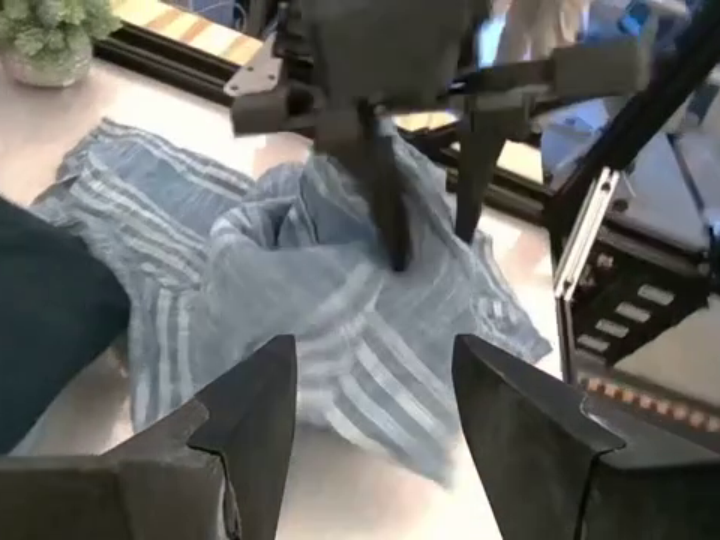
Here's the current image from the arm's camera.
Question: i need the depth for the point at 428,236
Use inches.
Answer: 10.0 inches.

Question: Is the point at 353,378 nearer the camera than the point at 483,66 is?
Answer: Nope.

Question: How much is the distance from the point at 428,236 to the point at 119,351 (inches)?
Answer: 10.0 inches.

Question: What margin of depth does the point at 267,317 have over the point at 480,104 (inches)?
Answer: 1.4 inches.

